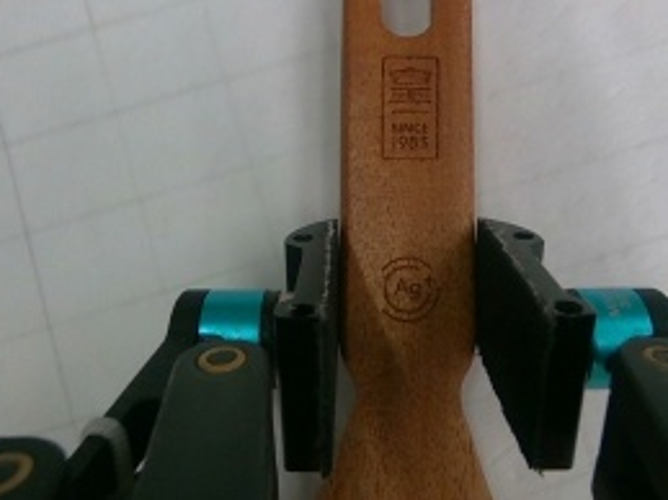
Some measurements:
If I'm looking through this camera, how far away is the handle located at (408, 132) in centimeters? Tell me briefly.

8.7 centimeters or so.

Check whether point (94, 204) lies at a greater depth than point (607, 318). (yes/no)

yes

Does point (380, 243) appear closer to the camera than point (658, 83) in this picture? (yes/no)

yes

